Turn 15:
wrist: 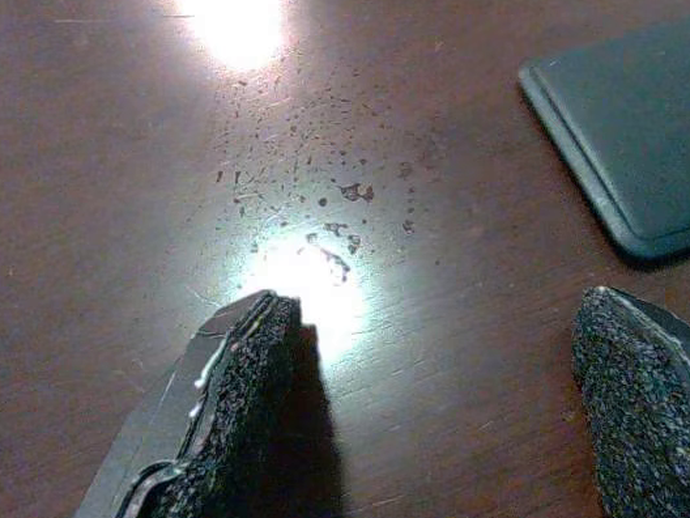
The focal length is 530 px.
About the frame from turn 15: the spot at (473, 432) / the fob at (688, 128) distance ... 8.9 cm
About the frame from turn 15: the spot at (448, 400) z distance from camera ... 10.7 cm
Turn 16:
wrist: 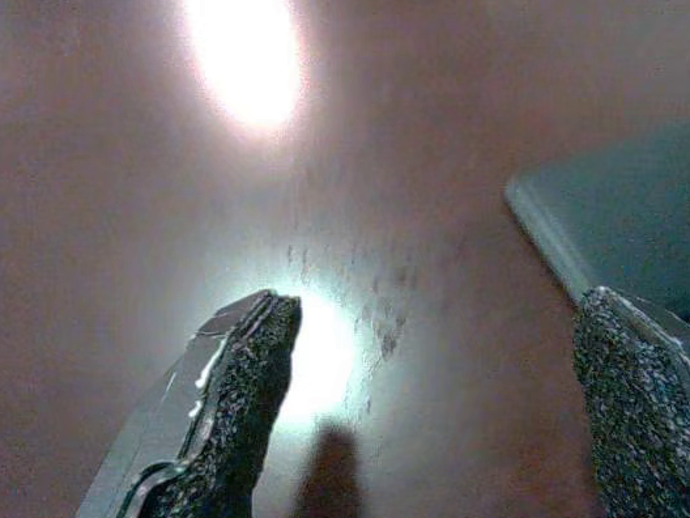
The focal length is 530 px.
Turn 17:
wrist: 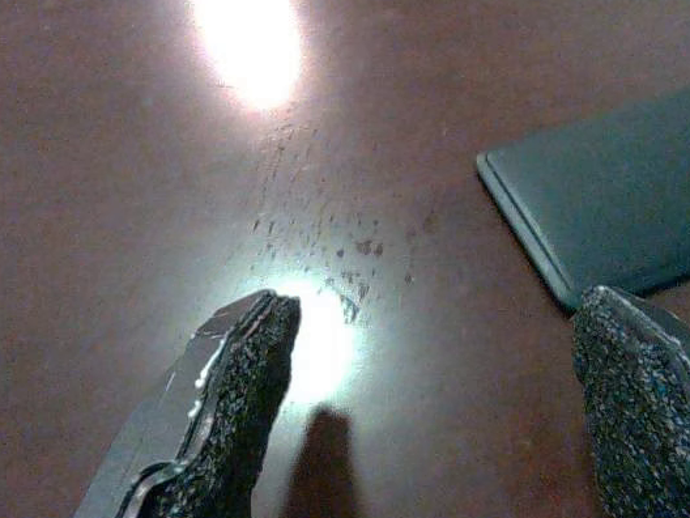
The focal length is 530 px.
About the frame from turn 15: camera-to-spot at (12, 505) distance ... 11.1 cm
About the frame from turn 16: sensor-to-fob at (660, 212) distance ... 15.8 cm
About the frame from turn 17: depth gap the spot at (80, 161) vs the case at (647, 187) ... 3.8 cm
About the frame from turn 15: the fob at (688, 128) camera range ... 12.2 cm
